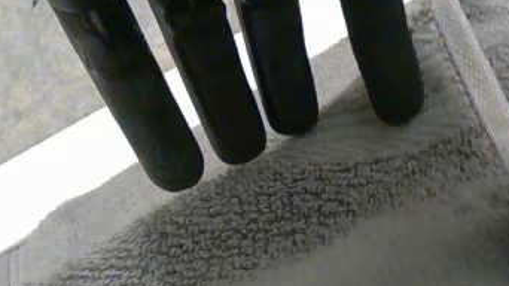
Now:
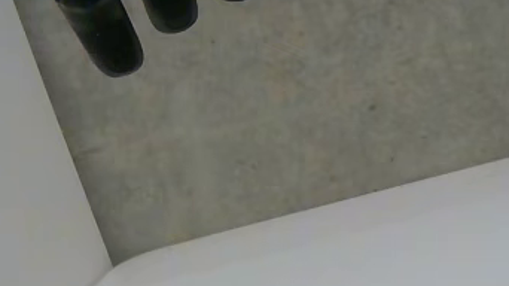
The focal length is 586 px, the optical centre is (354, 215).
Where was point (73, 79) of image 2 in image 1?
out of view
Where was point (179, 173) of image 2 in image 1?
out of view
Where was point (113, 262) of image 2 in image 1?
out of view
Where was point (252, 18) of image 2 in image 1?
out of view
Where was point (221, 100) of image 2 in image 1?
out of view
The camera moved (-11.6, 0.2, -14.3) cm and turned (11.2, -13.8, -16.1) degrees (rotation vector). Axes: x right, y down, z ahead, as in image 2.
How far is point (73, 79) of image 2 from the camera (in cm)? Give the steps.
Same point in image 1: out of view, so can't triangulate
Estimated depth ≈ 66.7 cm
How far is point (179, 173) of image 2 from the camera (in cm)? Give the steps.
Same point in image 1: out of view, so can't triangulate
Estimated depth ≈ 70.2 cm
